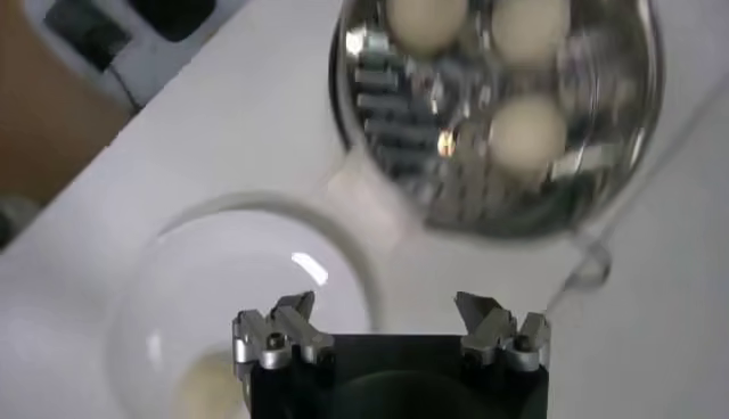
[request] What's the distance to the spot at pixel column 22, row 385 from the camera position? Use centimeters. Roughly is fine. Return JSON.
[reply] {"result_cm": 43}
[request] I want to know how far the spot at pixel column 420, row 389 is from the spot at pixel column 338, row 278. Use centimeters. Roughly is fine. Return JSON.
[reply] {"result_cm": 36}
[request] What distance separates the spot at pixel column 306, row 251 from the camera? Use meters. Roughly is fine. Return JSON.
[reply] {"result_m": 0.47}
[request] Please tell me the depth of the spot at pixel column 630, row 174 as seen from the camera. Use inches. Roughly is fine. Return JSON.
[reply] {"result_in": 13}
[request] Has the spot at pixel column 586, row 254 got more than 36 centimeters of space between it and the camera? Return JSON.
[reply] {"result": true}
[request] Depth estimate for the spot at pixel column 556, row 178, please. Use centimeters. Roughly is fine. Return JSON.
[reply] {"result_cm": 36}
